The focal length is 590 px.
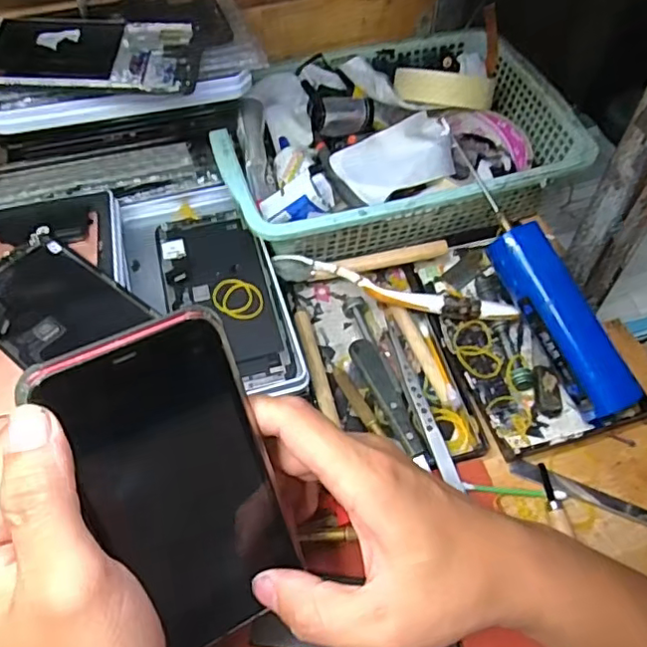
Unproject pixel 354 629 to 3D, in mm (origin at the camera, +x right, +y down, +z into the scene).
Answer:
(12, 119, 228)

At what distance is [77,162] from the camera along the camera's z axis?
16.96 inches

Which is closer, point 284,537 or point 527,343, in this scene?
point 284,537

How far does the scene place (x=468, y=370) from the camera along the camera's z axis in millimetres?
395

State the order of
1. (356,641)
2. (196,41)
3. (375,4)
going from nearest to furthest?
(356,641)
(196,41)
(375,4)

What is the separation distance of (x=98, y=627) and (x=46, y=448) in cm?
5.9

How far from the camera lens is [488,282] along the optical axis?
1.432 feet

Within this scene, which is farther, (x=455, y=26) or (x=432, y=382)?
(x=455, y=26)

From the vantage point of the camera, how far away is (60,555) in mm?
184

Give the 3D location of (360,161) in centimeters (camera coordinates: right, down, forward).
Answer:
(2.9, -12.4, 44.8)

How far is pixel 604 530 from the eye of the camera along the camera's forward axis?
34.5cm

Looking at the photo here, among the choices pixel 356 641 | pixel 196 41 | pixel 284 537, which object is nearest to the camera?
pixel 356 641

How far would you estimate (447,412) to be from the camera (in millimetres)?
387

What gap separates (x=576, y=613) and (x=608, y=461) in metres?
0.148

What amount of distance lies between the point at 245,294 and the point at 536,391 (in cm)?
20.6

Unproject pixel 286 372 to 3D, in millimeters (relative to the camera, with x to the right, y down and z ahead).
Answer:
(-24, 31, 374)

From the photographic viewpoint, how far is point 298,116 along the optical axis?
483 millimetres

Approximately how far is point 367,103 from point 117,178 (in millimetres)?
203

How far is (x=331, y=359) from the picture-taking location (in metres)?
0.411

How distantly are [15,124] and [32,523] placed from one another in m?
0.287

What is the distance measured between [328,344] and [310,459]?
17.8 centimetres

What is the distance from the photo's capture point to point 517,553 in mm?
251
